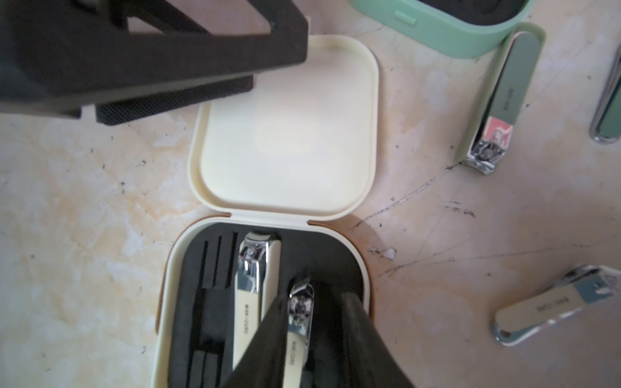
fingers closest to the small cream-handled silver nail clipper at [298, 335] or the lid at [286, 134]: the small cream-handled silver nail clipper
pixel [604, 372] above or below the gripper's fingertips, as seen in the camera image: below
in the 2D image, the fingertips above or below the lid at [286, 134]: below
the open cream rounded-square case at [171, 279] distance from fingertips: 78 millimetres
